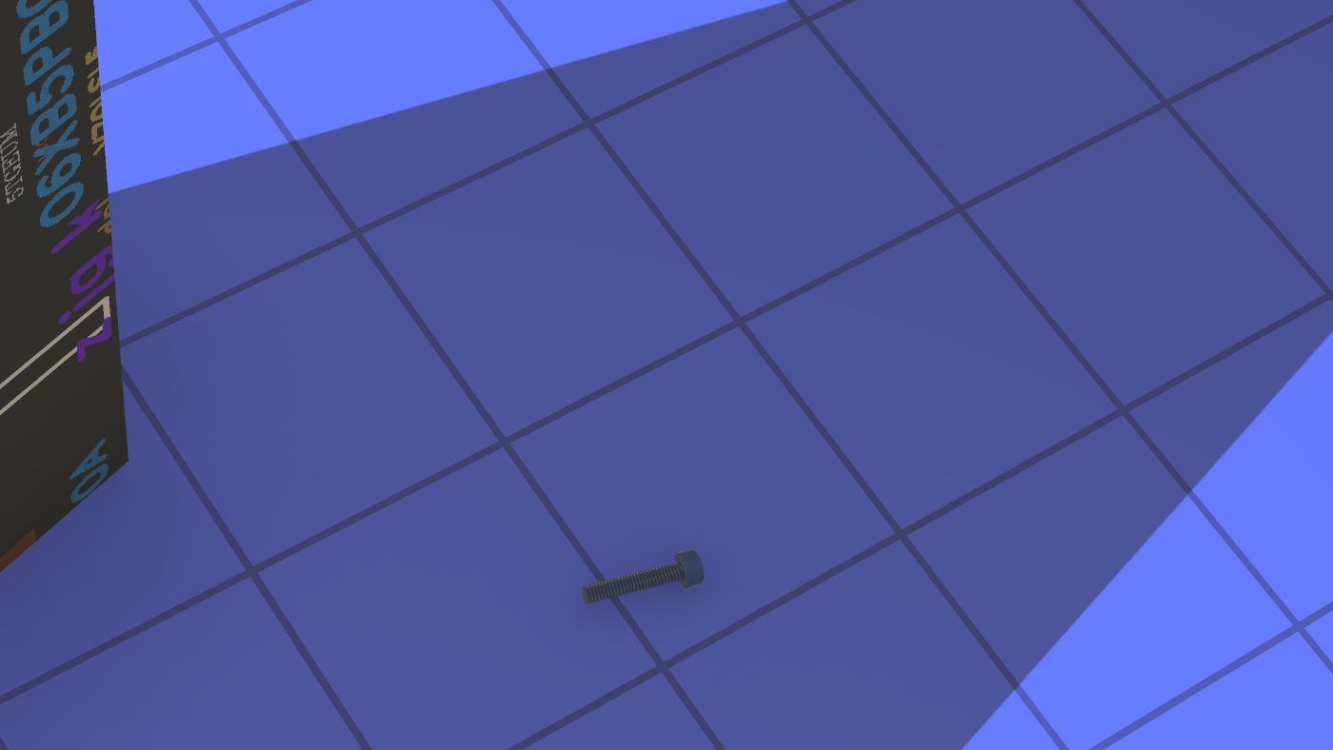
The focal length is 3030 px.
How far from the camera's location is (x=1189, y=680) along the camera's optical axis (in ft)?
1.53

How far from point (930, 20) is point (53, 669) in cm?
19.1

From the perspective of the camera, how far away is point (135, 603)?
45.3 cm

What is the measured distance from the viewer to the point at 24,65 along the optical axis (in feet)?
1.19

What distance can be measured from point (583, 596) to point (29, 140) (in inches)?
4.89

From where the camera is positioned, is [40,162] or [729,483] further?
[729,483]

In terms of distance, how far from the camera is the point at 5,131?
0.37m

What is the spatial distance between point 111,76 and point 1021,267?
0.506ft

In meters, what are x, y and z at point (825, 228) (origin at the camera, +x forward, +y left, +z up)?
(0.503, -0.026, 0.024)

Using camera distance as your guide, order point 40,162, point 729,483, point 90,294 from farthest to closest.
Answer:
point 729,483, point 90,294, point 40,162

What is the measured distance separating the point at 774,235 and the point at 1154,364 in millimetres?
66

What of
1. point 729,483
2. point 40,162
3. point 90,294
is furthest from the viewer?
point 729,483

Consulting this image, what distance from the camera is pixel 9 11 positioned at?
0.35 metres

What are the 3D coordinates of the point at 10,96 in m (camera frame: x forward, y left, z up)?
(0.366, 0.079, 0.034)

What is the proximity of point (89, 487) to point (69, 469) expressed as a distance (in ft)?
0.03

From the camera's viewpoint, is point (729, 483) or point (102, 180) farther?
point (729, 483)

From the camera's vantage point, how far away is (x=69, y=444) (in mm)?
443

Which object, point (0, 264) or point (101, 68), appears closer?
point (0, 264)

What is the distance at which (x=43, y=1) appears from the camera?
14.10 inches

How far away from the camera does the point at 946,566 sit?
472mm

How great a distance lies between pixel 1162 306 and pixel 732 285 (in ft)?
0.24

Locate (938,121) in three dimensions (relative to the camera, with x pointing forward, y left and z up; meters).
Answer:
(0.517, -0.046, 0.043)

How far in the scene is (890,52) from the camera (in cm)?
52.3
